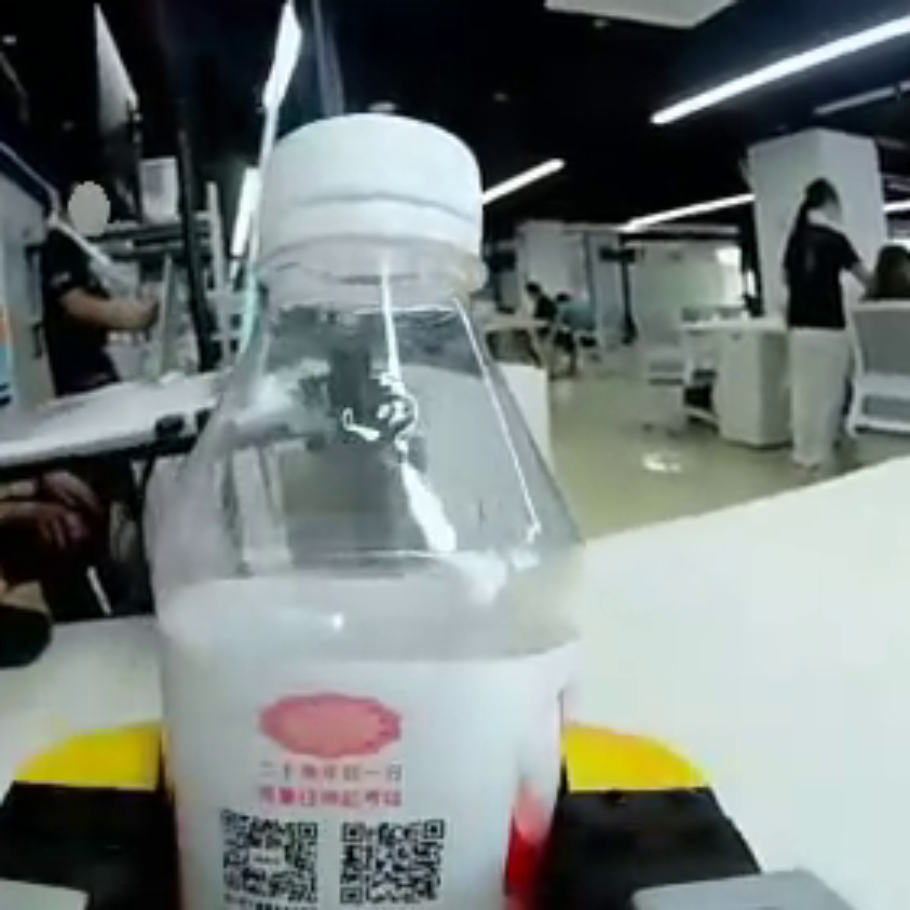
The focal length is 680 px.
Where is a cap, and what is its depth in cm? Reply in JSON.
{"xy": [351, 176], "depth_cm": 9.1}
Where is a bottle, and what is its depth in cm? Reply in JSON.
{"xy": [367, 539], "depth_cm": 7.6}
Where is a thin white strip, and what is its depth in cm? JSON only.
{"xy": [798, 63], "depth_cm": 334.0}
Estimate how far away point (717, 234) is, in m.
4.87
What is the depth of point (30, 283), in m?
4.60
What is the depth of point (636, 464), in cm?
354.9
